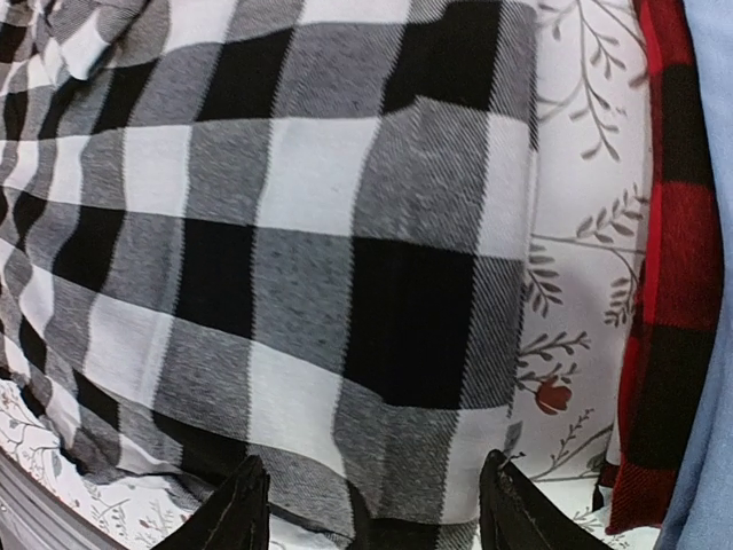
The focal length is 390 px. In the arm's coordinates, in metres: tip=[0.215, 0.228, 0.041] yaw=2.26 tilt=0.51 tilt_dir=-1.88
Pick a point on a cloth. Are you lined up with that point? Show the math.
Cloth: at (266, 209)
Going straight down, the gripper lands at: (379, 462)
Gap right in the picture ≈ -0.044 m
Gap up in the picture ≈ 0.074 m
Picture right, in the arm's axes = (cos(yaw), sin(yaw)) = (cos(2.26), sin(2.26)) = (-0.636, 0.772)
Picture up, in the arm's axes = (-sin(yaw), cos(yaw)) = (-0.772, -0.636)
Move = gap right × picture right + gap up × picture up = -0.044 × (-0.636, 0.772) + 0.074 × (-0.772, -0.636) = (-0.029, -0.081) m
Goal = tip + move = (0.215, 0.228) + (-0.029, -0.081) = (0.186, 0.147) m
Length of the move = √((-0.029)² + (-0.081)²) = 0.086 m
Lined up (within 0.02 m)? 0.086 ≥ 0.02, so no
